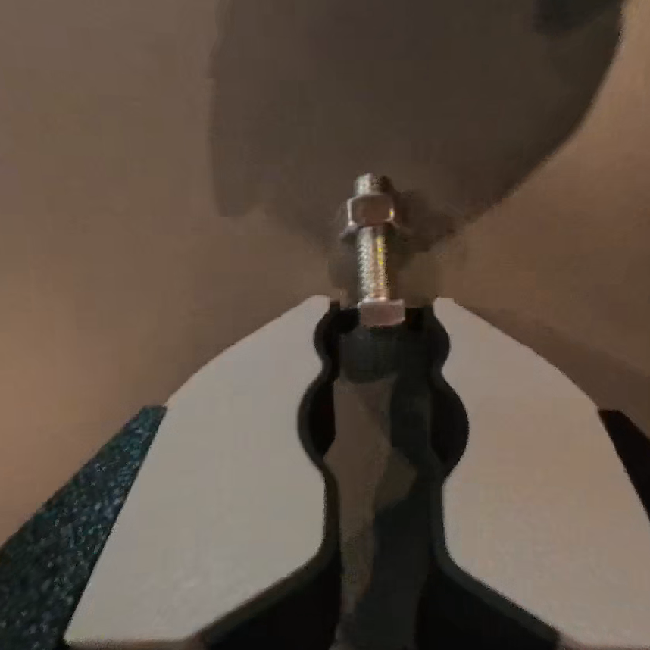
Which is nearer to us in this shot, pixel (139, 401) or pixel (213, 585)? Looks like pixel (213, 585).
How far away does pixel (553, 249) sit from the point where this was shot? The depth is 14.5 centimetres.
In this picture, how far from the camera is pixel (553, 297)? Somewhere near 14.3 centimetres.
